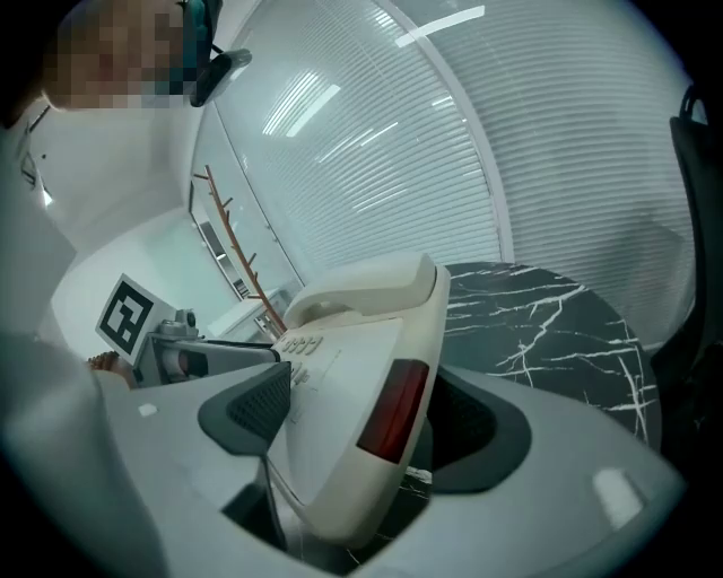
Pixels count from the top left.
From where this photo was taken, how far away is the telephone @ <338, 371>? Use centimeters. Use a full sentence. From the lens, the telephone @ <338, 371> is about 8.0 centimeters away.
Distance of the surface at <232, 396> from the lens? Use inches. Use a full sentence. Measured from the camera, the surface at <232, 396> is 1.8 inches away.
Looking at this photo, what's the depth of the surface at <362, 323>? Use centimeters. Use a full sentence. Measured from the camera, the surface at <362, 323> is 9.7 centimeters away.
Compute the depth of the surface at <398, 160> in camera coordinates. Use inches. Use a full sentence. Looking through the camera, the surface at <398, 160> is about 18.5 inches away.
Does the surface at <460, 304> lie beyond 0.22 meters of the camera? Yes.
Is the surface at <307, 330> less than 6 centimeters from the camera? No.
